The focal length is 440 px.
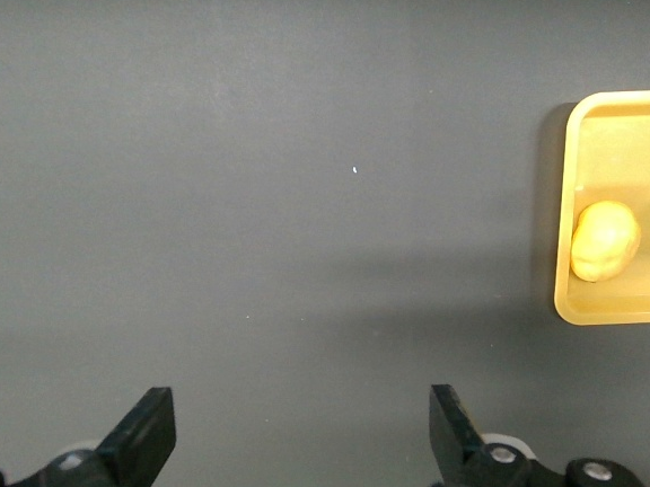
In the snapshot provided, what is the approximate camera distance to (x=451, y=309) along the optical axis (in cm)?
53.5

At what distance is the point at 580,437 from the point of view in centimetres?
57.0

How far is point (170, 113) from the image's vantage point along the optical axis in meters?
0.492

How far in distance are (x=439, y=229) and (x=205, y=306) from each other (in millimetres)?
297

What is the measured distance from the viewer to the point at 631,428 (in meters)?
0.567

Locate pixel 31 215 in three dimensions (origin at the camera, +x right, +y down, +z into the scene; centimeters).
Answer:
(-34.6, -3.3, 51.6)

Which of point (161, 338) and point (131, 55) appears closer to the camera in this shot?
point (131, 55)

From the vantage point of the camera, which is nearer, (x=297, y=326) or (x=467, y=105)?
(x=467, y=105)

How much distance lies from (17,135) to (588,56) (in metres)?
0.644

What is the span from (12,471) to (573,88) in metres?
0.853

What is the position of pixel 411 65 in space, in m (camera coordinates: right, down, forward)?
(0.095, -0.195, 0.480)

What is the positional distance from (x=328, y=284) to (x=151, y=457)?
1.322 feet

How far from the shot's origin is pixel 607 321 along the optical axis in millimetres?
508

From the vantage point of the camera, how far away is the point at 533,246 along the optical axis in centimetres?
51.9

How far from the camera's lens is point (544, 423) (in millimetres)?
566

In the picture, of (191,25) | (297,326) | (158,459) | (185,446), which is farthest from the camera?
(185,446)

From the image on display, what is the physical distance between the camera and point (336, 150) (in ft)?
1.636

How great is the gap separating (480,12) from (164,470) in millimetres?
686

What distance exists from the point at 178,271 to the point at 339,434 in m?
0.296

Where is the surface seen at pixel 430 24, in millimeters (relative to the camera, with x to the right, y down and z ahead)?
(114, -237, 471)

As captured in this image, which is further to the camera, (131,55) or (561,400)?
(561,400)

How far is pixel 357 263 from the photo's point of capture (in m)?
0.525

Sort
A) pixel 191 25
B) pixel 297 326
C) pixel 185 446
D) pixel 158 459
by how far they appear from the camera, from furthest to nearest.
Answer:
pixel 185 446, pixel 297 326, pixel 191 25, pixel 158 459
